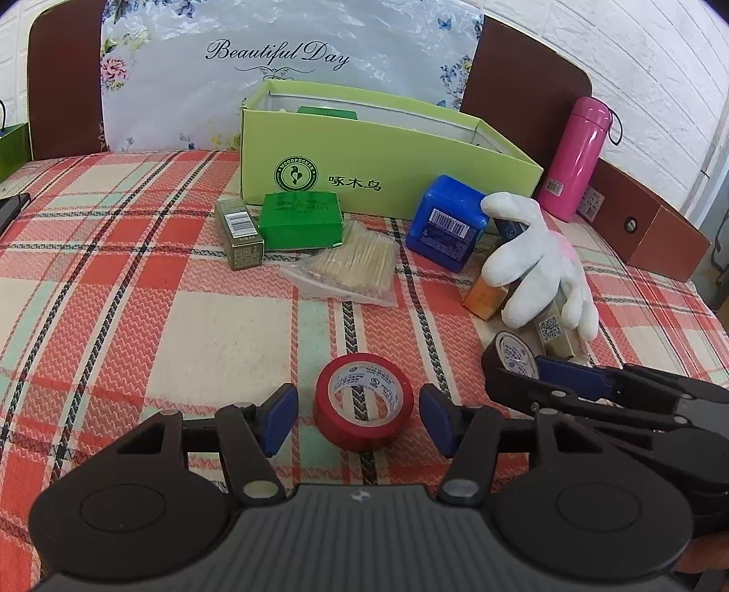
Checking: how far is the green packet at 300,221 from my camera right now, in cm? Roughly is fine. About 23 cm.
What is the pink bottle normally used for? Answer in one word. Drinking
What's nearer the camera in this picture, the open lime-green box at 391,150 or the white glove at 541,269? The white glove.
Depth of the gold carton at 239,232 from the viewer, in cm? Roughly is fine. About 21 cm.
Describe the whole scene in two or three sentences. A black gripper reaches over a table with a plaid cloth, with a red roll of tape between its jaws. Small boxes, a clear plastic packet, a white glove-like item and a pink bottle are spread around an open light green box. Behind them is a floral sheet and a white brick wall.
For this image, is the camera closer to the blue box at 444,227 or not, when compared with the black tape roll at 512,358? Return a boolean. False
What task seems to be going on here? The gripper seems to be picking up a roll of tape from the table.
